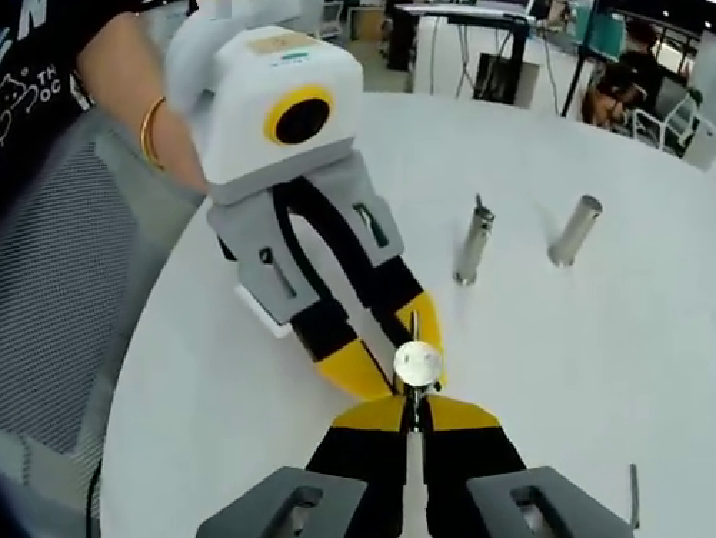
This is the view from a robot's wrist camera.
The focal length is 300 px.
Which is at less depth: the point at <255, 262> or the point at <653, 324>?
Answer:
The point at <255, 262>
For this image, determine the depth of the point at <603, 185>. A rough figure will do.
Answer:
~290 millimetres
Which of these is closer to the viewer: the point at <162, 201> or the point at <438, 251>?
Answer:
The point at <438, 251>
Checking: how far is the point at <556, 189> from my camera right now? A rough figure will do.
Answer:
~281 millimetres
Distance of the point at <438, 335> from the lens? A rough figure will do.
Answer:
~143 millimetres
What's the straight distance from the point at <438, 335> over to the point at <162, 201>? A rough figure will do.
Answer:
~306 millimetres
